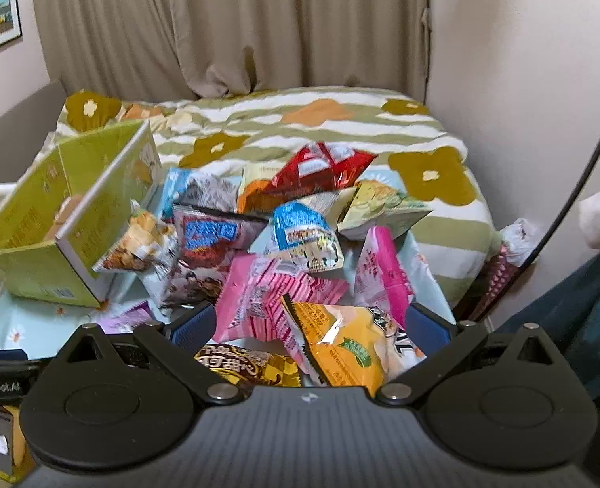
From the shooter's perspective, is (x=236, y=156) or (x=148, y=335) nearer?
(x=148, y=335)

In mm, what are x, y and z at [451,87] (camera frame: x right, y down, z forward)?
(653, -675, 1027)

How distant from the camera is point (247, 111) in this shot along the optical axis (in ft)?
3.64

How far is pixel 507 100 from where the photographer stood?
682mm

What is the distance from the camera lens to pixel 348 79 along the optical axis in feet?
4.36

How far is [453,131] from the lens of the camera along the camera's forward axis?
1.10 m

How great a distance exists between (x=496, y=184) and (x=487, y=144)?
0.15 metres

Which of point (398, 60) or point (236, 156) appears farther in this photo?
point (398, 60)

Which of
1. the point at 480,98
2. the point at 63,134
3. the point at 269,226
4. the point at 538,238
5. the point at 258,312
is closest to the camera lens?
the point at 258,312

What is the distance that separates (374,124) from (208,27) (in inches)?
36.33

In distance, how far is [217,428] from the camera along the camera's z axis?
0.150ft

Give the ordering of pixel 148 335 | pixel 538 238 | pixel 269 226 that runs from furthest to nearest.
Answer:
pixel 538 238 > pixel 269 226 > pixel 148 335

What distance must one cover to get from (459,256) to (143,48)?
1.68 metres

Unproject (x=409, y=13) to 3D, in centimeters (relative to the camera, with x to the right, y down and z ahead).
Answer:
(52.3, -111.5, 103.3)

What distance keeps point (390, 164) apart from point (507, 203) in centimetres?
43.1

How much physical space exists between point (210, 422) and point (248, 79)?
1.55 m

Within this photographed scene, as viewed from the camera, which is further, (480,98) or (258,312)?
(480,98)

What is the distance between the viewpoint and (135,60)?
1190 millimetres

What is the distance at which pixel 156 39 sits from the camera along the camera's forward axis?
1.11m

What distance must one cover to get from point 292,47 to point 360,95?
45.1cm

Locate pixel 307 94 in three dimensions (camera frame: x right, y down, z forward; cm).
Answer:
(3.0, -62.1, 111.9)

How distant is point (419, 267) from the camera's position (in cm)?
28.7

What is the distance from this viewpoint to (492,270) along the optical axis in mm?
749
